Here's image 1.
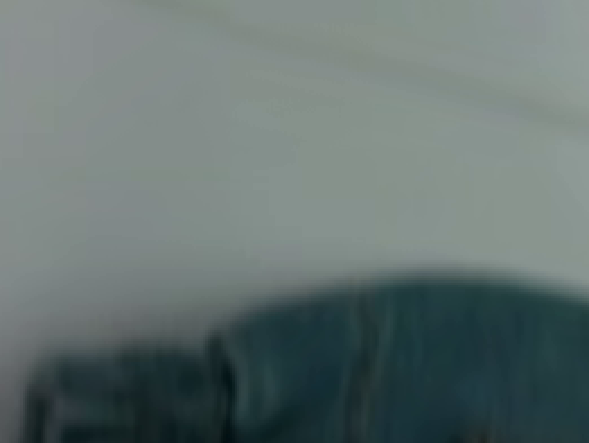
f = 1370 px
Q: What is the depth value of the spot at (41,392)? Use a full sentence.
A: As far as I can tell, the spot at (41,392) is 0.244 metres from the camera.
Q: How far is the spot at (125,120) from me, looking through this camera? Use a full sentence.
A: In this image, the depth of the spot at (125,120) is roughly 0.333 metres.
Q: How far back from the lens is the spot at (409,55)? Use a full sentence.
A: In camera coordinates, the spot at (409,55) has a depth of 0.427 metres.
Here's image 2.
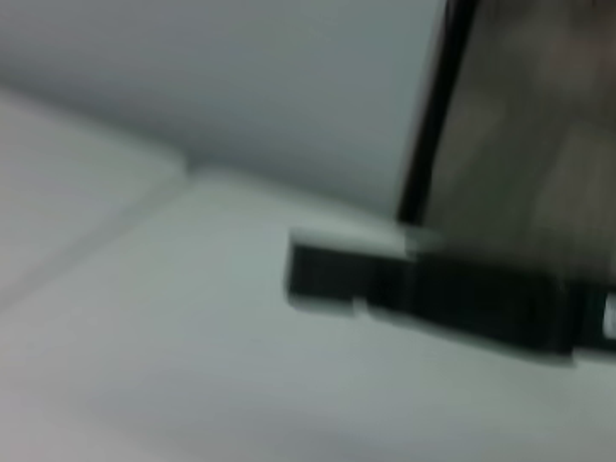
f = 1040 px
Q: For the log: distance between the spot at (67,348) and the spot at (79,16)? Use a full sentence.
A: Taking depth into account, the spot at (67,348) and the spot at (79,16) are 0.390 metres apart.
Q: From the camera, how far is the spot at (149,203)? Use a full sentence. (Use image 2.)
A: Relative to the camera, the spot at (149,203) sits at a depth of 0.696 metres.
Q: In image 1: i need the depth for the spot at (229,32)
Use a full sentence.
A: The depth of the spot at (229,32) is 0.380 metres.
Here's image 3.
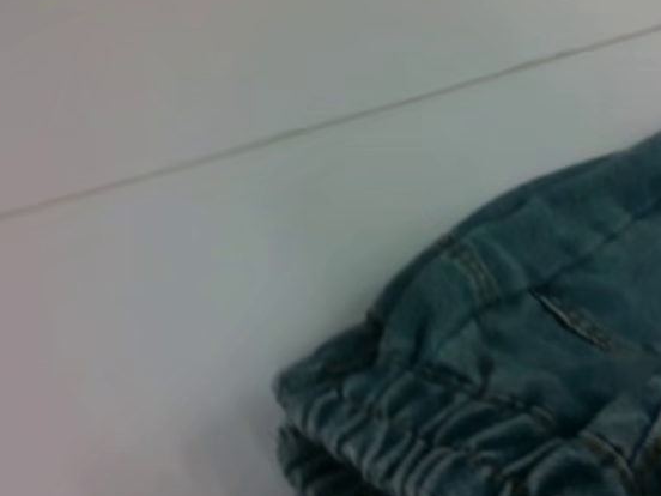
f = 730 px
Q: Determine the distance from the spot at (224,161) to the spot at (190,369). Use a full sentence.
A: The spot at (224,161) and the spot at (190,369) sit about 0.118 metres from each other.
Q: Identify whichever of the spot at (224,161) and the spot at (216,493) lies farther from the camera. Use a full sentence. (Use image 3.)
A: Comparing the spot at (216,493) and the spot at (224,161), the more distant object is the spot at (224,161).
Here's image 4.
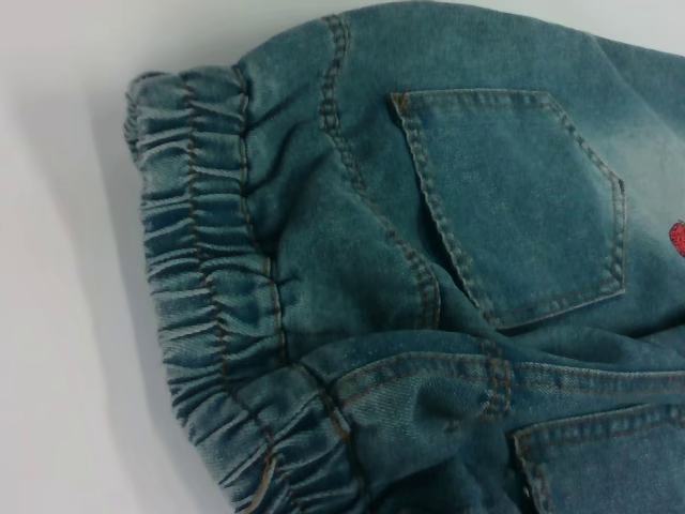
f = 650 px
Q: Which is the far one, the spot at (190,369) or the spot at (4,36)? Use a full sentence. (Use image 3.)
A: Of the spot at (190,369) and the spot at (4,36), the more remote from the camera is the spot at (4,36).
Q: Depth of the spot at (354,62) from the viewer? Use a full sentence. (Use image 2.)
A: The camera is separated from the spot at (354,62) by 0.802 metres.
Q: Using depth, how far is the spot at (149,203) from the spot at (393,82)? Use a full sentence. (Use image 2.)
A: The segment joining the spot at (149,203) and the spot at (393,82) has a length of 0.223 metres.
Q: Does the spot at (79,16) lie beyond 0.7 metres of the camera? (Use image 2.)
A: Yes
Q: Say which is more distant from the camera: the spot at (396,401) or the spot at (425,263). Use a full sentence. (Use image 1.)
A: Depth comparison of the spot at (396,401) and the spot at (425,263): the farther is the spot at (425,263).
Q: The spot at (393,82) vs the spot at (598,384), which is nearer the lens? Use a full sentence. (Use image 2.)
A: Depth-wise, of the spot at (393,82) and the spot at (598,384), the nearer is the spot at (598,384).
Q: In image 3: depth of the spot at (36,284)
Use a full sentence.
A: The spot at (36,284) sits 0.285 metres from the camera.
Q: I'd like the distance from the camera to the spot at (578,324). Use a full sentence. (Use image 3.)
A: From the lens, the spot at (578,324) is about 0.272 metres away.
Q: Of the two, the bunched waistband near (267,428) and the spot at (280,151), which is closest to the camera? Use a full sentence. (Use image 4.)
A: Of the bunched waistband near (267,428) and the spot at (280,151), the shallower in depth is the bunched waistband near (267,428).
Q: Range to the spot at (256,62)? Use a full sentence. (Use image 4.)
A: Seen from the camera, the spot at (256,62) lies at a depth of 0.239 metres.
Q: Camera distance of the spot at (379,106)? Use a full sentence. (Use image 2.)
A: The spot at (379,106) lies at roughly 0.811 metres from the camera.
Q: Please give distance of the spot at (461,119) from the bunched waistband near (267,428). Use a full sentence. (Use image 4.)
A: The distance from the spot at (461,119) to the bunched waistband near (267,428) is 0.177 metres.
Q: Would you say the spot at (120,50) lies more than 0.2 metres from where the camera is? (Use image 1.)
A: Yes
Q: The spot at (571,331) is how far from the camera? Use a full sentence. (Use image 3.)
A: The spot at (571,331) appears at a camera distance of 0.269 metres.
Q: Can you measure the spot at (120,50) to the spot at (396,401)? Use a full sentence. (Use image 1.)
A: The distance separating the spot at (120,50) and the spot at (396,401) is roughly 0.112 metres.
